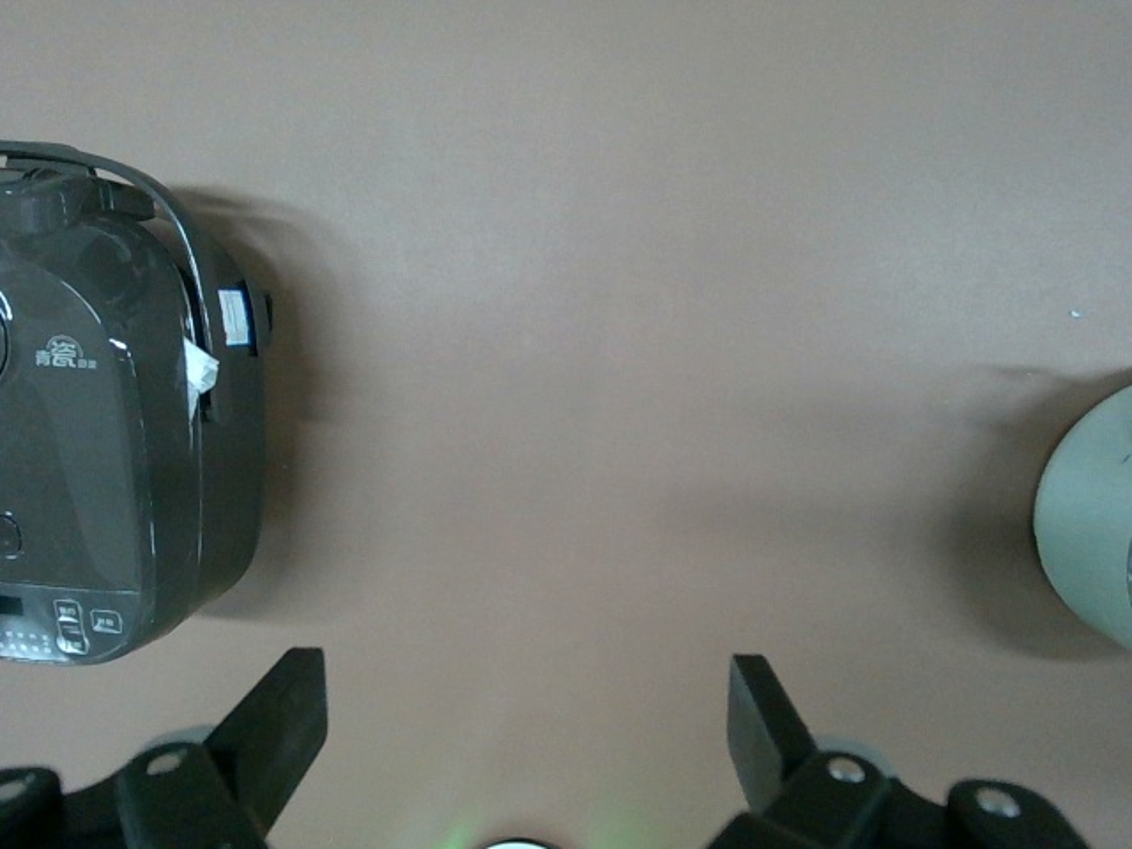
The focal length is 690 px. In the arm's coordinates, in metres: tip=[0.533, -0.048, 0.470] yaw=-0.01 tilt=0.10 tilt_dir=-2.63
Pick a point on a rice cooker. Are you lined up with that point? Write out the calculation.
Rice cooker: at (107, 460)
Where the gripper would land: (603, 429)
Offset right in the picture: about -0.342 m
Offset up in the picture: about 0.006 m (measured in the arm's xy plane; from this camera angle, the point appears below the landing spot)
Picture right, in the arm's axes = (cos(yaw), sin(yaw)) = (cos(-0.01), sin(-0.01)) = (1.000, -0.010)
Picture up, in the arm's axes = (-sin(yaw), cos(yaw)) = (0.010, 1.000)
Move = offset right * picture right + offset up * picture up = -0.342 * (1.000, -0.010) + 0.006 * (0.010, 1.000) = (-0.342, 0.009) m
Goal = tip + move = (0.533, -0.048) + (-0.342, 0.009) = (0.191, -0.039) m
Length of the move = sqrt((-0.342)^2 + 0.009^2) = 0.342 m
Lined up (within 0.02 m)? 0.342 >= 0.02, so no
